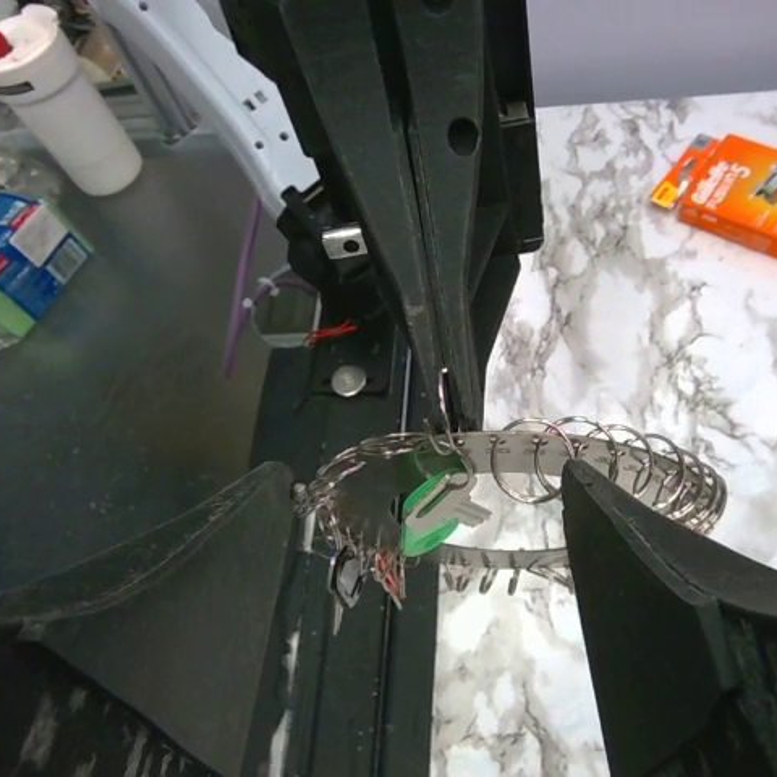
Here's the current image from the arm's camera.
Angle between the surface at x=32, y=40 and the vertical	84 deg
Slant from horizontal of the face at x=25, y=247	87 deg
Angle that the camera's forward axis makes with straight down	31 deg
